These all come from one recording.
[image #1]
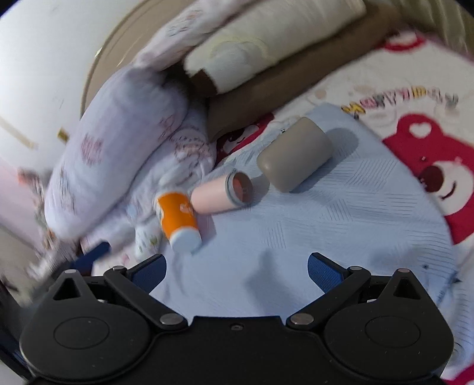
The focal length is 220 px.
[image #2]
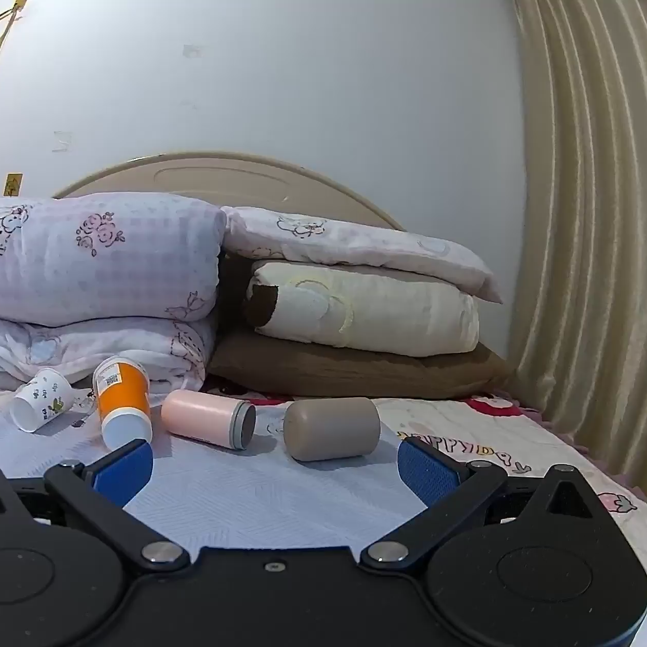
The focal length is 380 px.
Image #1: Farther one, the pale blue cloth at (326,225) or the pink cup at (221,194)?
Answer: The pink cup.
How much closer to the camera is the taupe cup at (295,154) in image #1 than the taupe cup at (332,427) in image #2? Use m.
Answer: 0.142m.
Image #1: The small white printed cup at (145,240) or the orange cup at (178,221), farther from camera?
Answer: The small white printed cup.
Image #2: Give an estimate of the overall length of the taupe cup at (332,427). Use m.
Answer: 0.120m.
